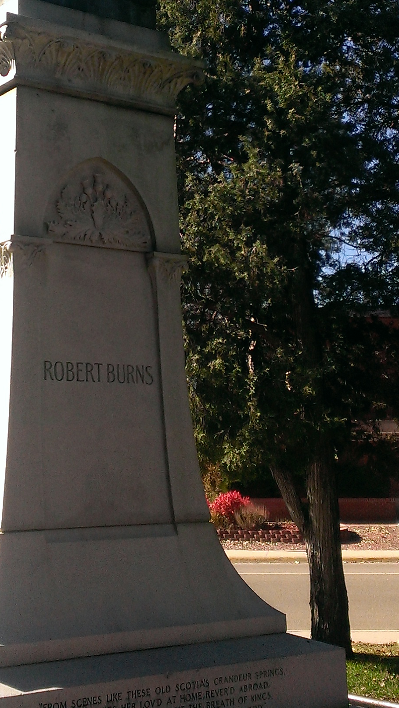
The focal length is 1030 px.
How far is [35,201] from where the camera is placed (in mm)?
5583

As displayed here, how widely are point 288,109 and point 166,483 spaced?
7827 mm

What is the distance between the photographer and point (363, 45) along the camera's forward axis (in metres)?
13.8

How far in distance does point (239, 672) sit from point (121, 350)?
1774 mm

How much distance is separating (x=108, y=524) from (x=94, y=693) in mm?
971

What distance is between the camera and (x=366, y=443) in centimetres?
1428

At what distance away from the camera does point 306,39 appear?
13503 millimetres

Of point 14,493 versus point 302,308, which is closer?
point 14,493

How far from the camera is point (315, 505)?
562 inches

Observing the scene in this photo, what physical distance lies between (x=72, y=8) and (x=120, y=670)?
3.67 m

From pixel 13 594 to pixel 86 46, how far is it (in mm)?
3021

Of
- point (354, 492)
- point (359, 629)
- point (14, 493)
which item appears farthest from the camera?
point (354, 492)

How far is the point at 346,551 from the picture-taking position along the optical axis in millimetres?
31134

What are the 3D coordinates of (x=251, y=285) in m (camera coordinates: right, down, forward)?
(0.64, -0.84, 12.62)

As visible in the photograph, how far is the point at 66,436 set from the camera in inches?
218

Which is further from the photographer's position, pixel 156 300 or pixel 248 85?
pixel 248 85

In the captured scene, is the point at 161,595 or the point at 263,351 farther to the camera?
the point at 263,351

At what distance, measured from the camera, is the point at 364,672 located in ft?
42.9

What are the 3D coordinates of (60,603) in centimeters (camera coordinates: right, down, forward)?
(-68, 120, 518)

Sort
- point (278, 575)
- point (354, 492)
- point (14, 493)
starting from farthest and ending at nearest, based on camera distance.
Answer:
point (354, 492)
point (278, 575)
point (14, 493)

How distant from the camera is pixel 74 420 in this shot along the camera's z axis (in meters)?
5.60

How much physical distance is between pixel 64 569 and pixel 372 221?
8.95 metres

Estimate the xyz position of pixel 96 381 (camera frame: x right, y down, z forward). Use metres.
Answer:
(-0.57, 0.15, 5.74)
